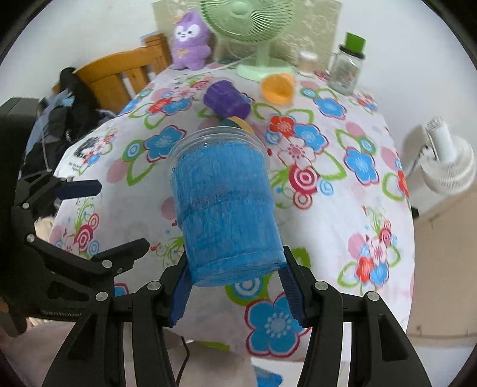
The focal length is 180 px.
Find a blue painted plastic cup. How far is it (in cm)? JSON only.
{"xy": [224, 202], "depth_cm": 8.7}
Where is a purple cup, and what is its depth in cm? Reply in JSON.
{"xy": [222, 97], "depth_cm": 28.7}
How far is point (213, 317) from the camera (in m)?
0.192
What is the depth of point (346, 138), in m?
0.307
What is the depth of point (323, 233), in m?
0.231
